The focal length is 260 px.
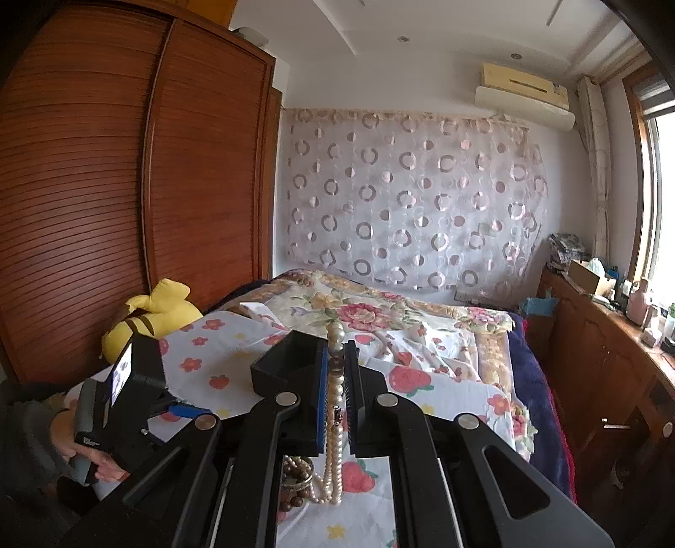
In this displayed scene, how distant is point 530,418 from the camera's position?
0.60m

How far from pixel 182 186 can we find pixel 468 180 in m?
1.93

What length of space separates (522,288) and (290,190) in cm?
226.4

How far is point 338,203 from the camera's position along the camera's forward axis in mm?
2201

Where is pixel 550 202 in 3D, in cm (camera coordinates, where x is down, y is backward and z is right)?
(-66.4, -150.2, 174.9)

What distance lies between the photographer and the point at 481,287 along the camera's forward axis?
1928 mm

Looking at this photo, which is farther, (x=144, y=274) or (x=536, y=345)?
(x=536, y=345)

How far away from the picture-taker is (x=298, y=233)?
242.1 cm

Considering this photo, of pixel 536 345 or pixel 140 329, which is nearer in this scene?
pixel 140 329

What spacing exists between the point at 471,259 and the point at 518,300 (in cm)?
56.4

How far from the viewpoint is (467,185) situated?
1759mm

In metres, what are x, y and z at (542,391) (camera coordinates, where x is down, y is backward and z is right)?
(0.403, -0.683, 0.775)

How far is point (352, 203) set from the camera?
2.16 m

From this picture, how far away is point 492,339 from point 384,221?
1.36 m

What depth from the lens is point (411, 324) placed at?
1.17 metres

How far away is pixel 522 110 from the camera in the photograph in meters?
1.29

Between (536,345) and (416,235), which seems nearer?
(536,345)
